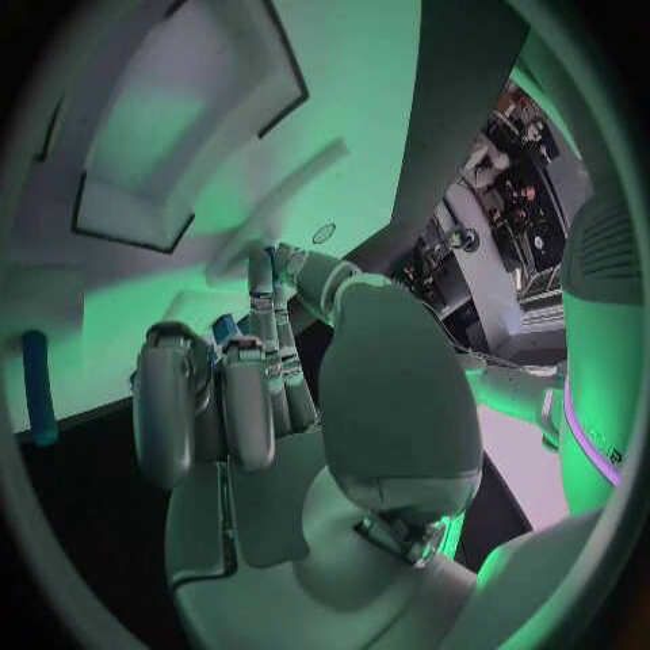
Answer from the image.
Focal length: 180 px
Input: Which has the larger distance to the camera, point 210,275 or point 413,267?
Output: Point 413,267
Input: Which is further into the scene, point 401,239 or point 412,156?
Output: Point 401,239
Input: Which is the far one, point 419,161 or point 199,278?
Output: Point 419,161
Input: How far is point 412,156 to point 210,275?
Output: 0.180 m
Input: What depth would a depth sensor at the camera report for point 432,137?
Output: 0.108 m
